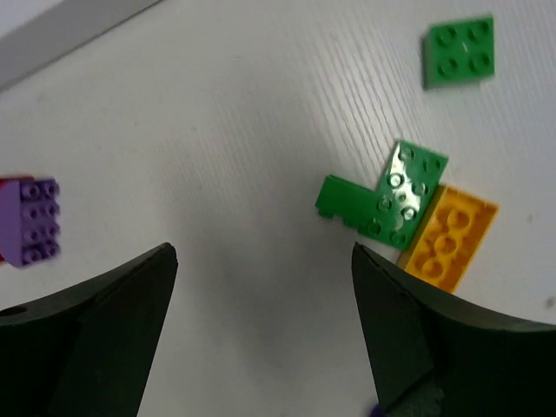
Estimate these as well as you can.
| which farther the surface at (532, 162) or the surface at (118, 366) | The surface at (532, 162) |
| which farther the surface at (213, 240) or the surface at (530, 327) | The surface at (213, 240) |
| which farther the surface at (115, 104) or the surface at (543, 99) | The surface at (115, 104) |
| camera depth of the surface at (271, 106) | 22.2 centimeters |
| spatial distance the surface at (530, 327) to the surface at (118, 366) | 10.2 centimeters |
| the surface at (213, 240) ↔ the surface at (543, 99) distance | 22.4 centimeters |
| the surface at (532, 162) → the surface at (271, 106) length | 16.5 centimeters |
